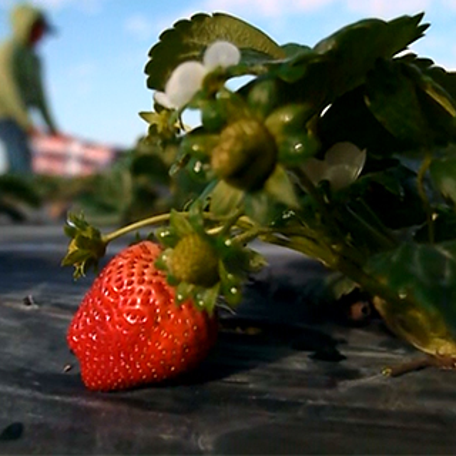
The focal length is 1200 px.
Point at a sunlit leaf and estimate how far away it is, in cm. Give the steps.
Position in the image: (201, 39)
Opposite edges: (148, 54), (265, 34)
Span in the image = sqrt((265 - 148)^2 + (54 - 34)^2) = 119 px
Real span: about 3.3 cm
Distance from the camera = focal length * real span / span in the image = 1200 * 3.3 / 119 = 33.3 cm
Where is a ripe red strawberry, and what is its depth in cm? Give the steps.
Position in the image: (137, 325)
Opposite edges: (89, 388), (168, 285)
Span in the image = sqrt((168 - 89)^2 + (388 - 285)^2) = 130 px
Real span: about 3.7 cm
Distance from the camera = focal length * real span / span in the image = 1200 * 3.7 / 130 = 34.2 cm
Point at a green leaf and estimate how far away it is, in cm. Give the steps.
Position in the image: (346, 56)
Opposite edges: (287, 81), (426, 24)
Span in the image = sqrt((426 - 287)^2 + (81 - 24)^2) = 150 px
Real span: about 3.9 cm
Distance from the camera = focal length * real span / span in the image = 1200 * 3.9 / 150 = 31.2 cm
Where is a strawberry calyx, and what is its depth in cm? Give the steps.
Position in the image: (204, 260)
Opposite edges: (167, 225), (241, 295)
Span in the image = sqrt((241 - 167)^2 + (295 - 225)^2) = 102 px
Real span: about 2.6 cm
Distance from the camera = focal length * real span / span in the image = 1200 * 2.6 / 102 = 30.6 cm
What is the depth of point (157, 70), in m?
0.336
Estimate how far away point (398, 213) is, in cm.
36.5
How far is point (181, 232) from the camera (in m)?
0.309
